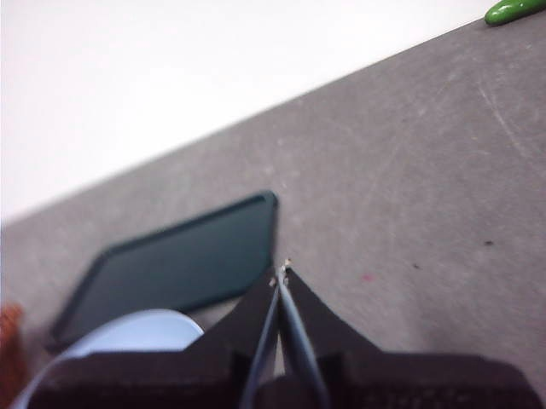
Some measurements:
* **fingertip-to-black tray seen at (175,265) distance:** 0.319 meters
